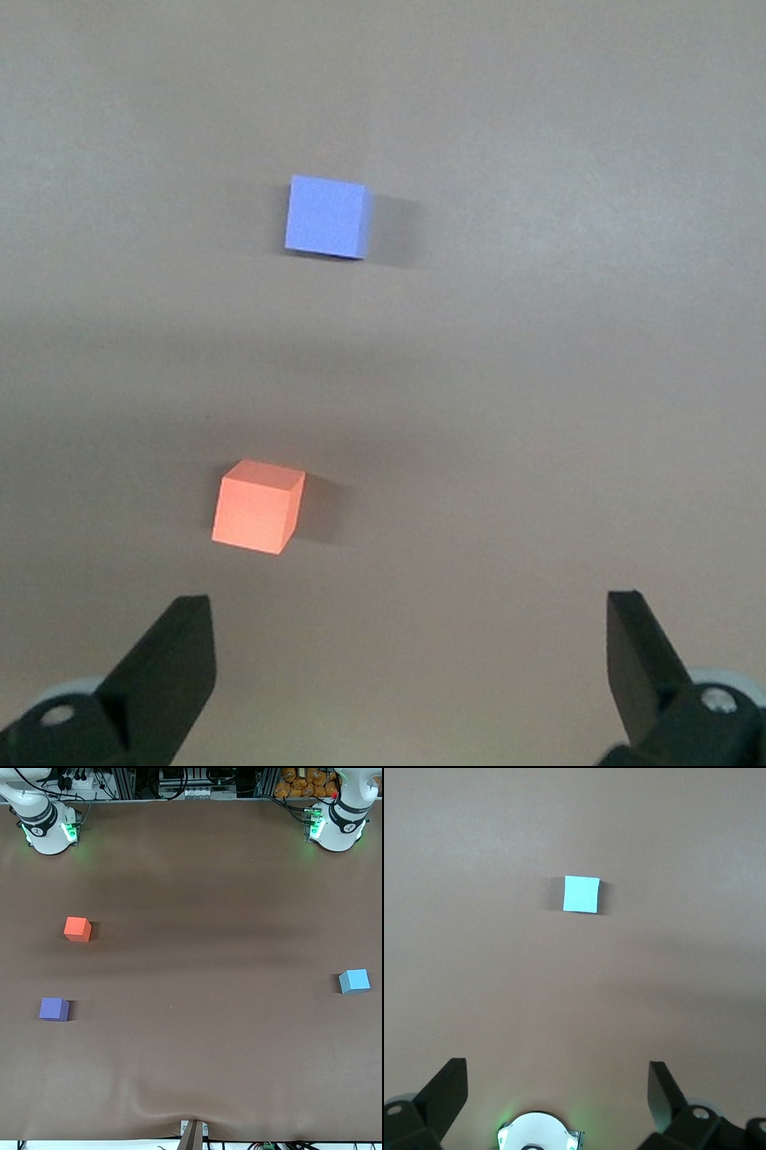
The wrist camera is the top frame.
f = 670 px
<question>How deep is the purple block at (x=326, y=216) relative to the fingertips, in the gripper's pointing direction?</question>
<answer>40.9 centimetres</answer>
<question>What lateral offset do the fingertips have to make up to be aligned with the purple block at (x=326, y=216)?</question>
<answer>Left 9.1 centimetres</answer>
